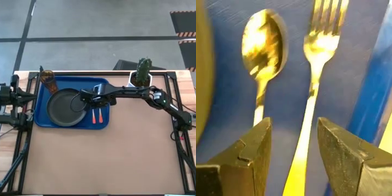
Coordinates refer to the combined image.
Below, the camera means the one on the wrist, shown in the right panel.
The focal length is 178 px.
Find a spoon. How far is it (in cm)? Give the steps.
Pixel: (263, 40)
Edges: (246, 68), (283, 65)
Size in pixels = sqrt((283 - 246)**2 + (68 - 65)**2) = 37 px
Physical size ~ 3.4 cm
Distance = focal length * physical size / size in pixels = 178 * 3.4 / 37 = 16.4 cm
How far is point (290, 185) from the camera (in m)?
0.171
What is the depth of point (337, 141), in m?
0.078
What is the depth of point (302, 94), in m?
0.161
